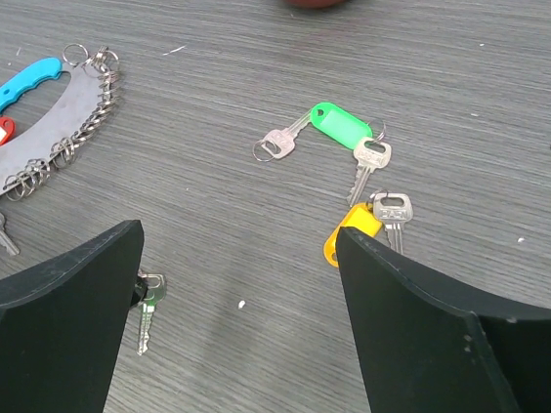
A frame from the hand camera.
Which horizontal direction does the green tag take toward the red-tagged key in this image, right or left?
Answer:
left
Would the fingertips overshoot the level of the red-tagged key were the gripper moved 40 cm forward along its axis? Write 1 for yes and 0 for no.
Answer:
1
